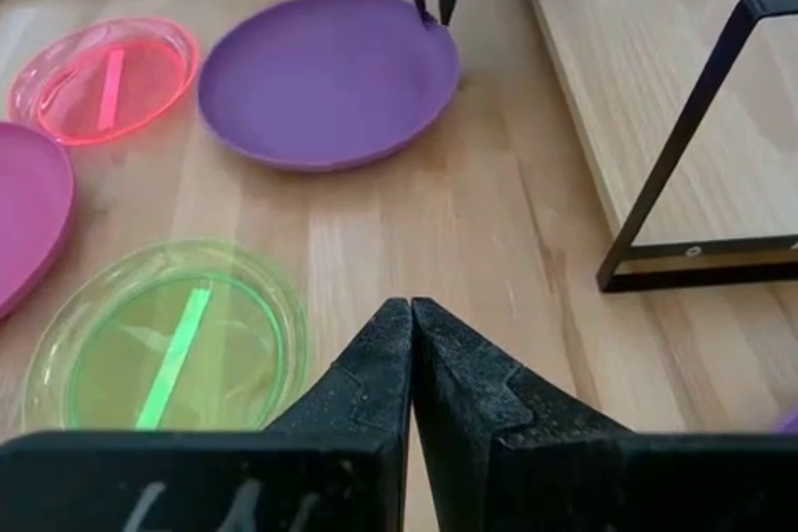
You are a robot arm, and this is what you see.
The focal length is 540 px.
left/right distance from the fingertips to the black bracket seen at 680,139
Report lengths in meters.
Looks like 0.111 m right.
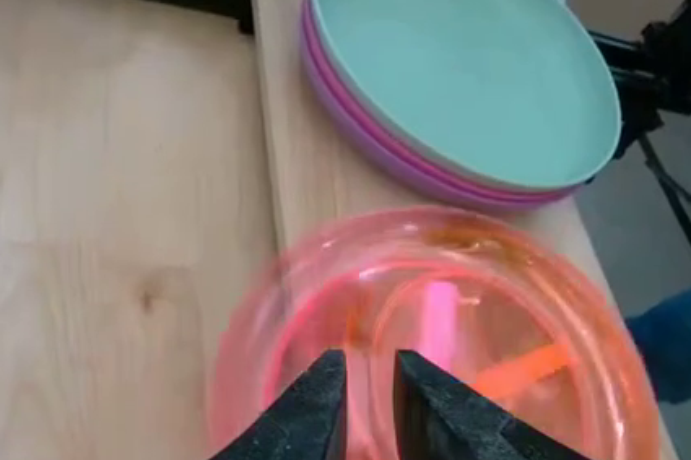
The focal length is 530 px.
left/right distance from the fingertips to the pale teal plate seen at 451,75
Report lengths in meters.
Looks like 0.061 m right.
